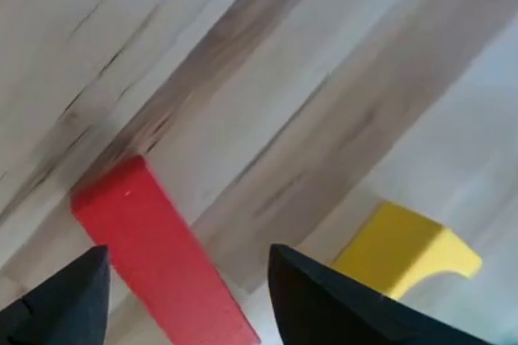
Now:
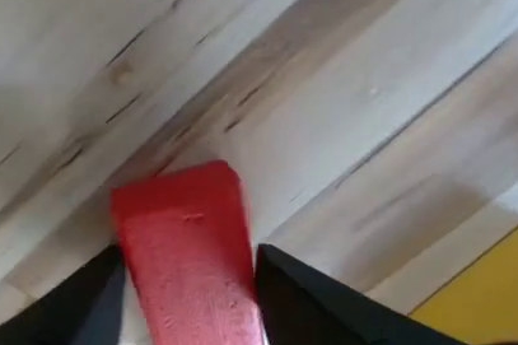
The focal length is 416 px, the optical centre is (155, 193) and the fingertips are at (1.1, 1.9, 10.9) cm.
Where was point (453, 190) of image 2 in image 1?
[324, 181]
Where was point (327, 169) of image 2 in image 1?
[226, 172]
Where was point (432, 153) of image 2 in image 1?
[300, 156]
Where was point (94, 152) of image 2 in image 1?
[58, 171]
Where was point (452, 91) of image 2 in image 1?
[305, 107]
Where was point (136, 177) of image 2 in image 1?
[89, 186]
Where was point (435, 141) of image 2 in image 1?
[300, 147]
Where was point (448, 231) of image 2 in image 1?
[329, 211]
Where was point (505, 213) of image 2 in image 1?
[367, 195]
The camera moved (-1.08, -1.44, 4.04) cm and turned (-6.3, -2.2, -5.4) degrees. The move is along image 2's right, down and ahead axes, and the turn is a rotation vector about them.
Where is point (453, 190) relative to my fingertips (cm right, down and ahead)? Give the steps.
In image 1: (324, 181)
Lens distortion: small
Without the rotation = (324, 181) rotated by (6.3, 2.2, 5.4) degrees = (347, 152)
Parallax in x = 347 - 453 = -106 px
Pixels from centre = 347 - 155 = 192 px
Depth = (focal length * move right - pixels from centre * move ahead) / parallax = (416 * (-1.08) - 192 * 4.04) / (-106) = (-449.28 - 775.68) / (-106) = -1224.96 / (-106) = 11.6 cm
Right of the camera ~ 8.5 cm
Down from the camera ~ -0.1 cm
From the fingertips = (right, down, depth) - fingertips = (8.5, -0.1, 11.6) - (1.1, 1.9, 10.9) = (7.4, -2.0, 0.7) cm
Between the fingers? no
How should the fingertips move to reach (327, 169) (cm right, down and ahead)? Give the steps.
In image 1: (226, 172)
Lens distortion: small
Without the rotation = (226, 172) rotated by (6.3, 2.2, 5.4) degrees = (247, 133)
Parallax in x = 247 - 327 = -80 px
Pixels from centre = 247 - 155 = 92 px
Depth = (focal length * move right - pixels from centre * move ahead) / parallax = (416 * (-1.08) - 92 * 4.04) / (-80) = (-449.28 - 371.68) / (-80) = -820.96 / (-80) = 10.3 cm
Right of the camera = (x - centre x) * depth / focal length = (327 - 155) * 10.3 / 416 = 4.3 cm
Down from the camera = (y - centre y) * depth / focal length = (169 - 193) * 10.3 / 416 = -0.6 cm
From the fingertips = (right, down, depth) - fingertips = (4.3, -0.6, 10.3) - (1.1, 1.9, 10.9) = (3.2, -2.5, -0.6) cm
Between the fingers? no
